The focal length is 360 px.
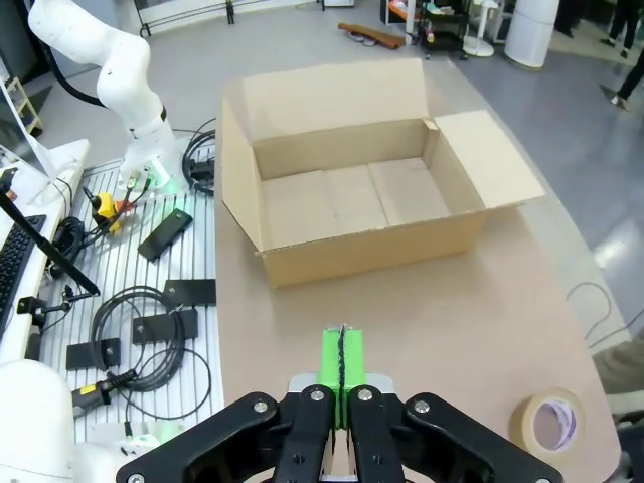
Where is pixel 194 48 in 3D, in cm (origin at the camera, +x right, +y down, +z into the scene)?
(-119.0, -186.8, 287.7)

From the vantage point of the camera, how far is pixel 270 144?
0.650 metres

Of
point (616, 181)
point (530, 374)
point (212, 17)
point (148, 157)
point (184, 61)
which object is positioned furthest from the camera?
point (212, 17)

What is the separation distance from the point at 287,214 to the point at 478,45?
9.432 ft

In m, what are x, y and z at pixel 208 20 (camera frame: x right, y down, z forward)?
(-1.257, -2.528, 3.317)

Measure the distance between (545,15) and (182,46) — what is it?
3.259 metres

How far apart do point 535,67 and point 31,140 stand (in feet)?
11.465

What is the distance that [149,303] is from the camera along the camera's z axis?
734mm

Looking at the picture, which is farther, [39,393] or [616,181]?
[616,181]

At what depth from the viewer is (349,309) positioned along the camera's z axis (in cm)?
56.2

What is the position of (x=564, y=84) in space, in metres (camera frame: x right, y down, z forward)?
(2.107, -1.455, 2.454)

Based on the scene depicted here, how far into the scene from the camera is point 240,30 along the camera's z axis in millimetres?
3040

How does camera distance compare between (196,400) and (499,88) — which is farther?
(499,88)

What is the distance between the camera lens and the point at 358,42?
272.3 cm

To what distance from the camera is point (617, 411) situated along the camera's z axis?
3.600 ft

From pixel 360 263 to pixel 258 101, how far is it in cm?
34.0

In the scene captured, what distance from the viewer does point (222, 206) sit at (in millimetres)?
693

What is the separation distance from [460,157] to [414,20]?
8.532 feet

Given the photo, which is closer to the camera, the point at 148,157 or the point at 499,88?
the point at 148,157

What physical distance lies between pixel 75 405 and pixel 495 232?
895 mm

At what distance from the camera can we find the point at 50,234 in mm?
785

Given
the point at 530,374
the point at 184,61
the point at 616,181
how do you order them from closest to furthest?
the point at 530,374
the point at 616,181
the point at 184,61

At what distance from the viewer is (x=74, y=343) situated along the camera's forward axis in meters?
0.684
